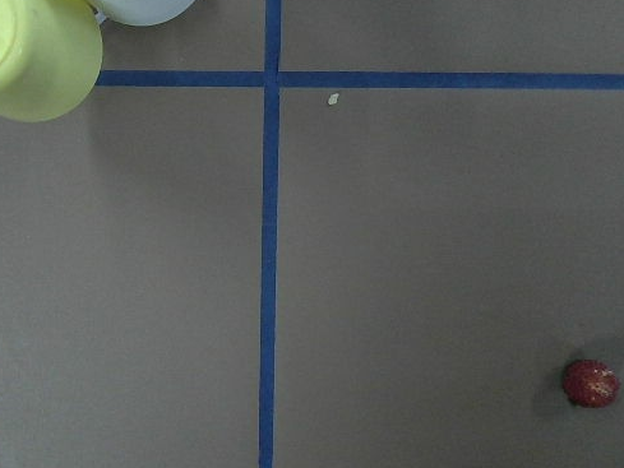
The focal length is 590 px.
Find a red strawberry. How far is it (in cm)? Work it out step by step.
Pixel: (591, 384)
Edges: (591, 361), (591, 407)
Apparent span = 407 − 361 = 46 px
True span ≈ 2.8 cm
Distance = focal length × true span / apparent span = 590 × 2.8 / 46 = 35.9 cm
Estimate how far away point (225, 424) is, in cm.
40.7
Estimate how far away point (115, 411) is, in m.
0.408
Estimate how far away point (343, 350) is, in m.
0.397
